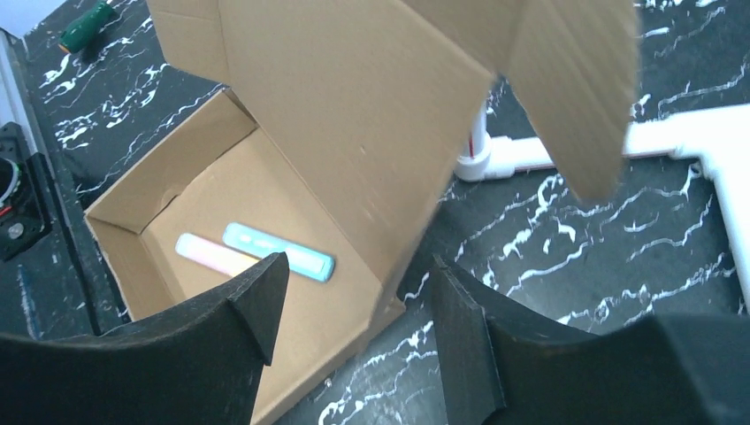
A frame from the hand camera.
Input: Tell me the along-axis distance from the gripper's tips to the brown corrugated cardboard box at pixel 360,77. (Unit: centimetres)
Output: 8.8 centimetres forward.
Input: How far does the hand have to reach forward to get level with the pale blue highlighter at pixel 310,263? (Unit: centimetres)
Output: 10.4 centimetres from the fingertips.
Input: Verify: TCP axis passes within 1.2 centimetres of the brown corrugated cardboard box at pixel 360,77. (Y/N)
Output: N.
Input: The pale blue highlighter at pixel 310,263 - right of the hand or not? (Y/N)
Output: N.
